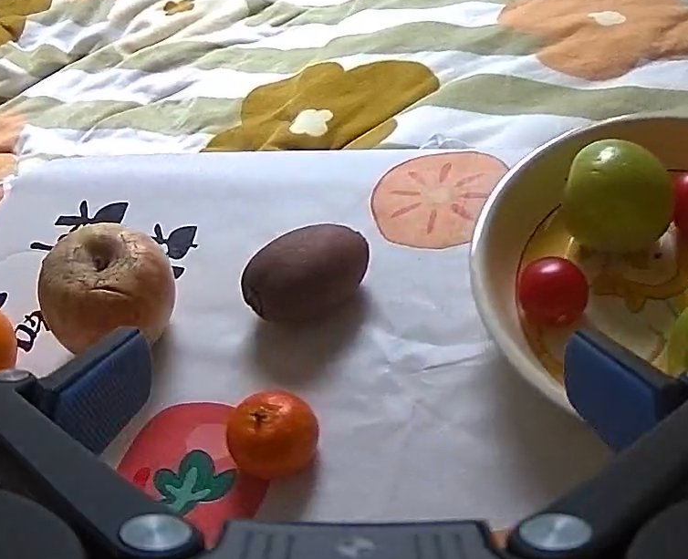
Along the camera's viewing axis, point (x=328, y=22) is 100.2cm out.
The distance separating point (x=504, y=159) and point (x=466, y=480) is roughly 21.3cm.
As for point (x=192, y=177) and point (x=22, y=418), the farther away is point (x=192, y=177).
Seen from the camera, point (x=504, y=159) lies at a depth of 40.6cm.
